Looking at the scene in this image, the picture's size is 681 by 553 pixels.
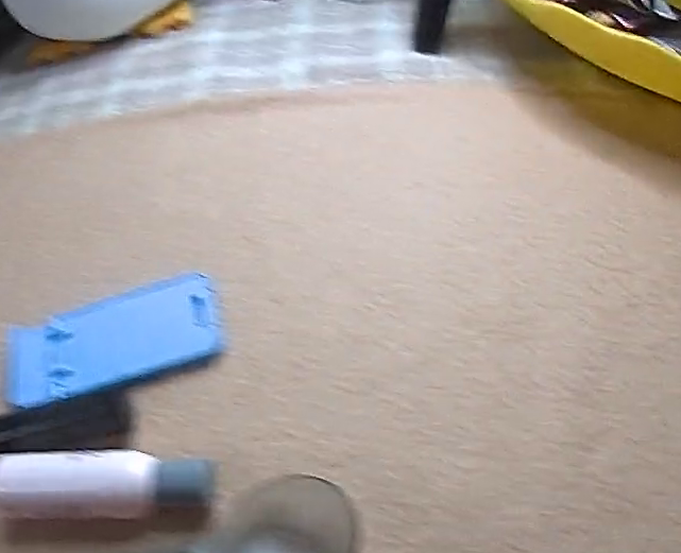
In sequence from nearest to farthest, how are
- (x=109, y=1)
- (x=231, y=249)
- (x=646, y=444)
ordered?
(x=646, y=444) < (x=231, y=249) < (x=109, y=1)

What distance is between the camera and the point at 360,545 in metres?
0.17

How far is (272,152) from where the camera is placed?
0.915 ft

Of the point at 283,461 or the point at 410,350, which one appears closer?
the point at 283,461

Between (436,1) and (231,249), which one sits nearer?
(231,249)

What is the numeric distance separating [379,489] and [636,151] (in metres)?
0.19

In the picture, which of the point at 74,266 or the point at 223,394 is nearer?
the point at 223,394

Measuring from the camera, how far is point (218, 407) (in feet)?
0.67

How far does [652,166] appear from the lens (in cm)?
25.8

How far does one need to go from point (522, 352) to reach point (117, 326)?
0.454ft

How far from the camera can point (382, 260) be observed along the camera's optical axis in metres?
0.23

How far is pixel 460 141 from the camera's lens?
272mm

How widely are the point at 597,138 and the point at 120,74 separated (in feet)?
0.81

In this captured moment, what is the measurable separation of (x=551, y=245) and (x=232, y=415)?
0.422ft

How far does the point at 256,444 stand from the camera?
0.637 feet

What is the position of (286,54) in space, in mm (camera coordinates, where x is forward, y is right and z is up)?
(331, -27, 118)

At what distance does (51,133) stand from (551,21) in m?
0.25

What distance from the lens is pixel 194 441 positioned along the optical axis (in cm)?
19.7

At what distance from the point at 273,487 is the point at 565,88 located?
8.96 inches

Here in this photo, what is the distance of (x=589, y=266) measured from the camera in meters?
0.23

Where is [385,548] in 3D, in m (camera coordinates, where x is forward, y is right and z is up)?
(0.170, 0.013, -0.075)

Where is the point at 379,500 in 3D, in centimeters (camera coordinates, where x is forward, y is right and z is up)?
(17.9, 1.1, -6.4)

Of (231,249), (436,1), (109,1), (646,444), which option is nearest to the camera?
(646,444)
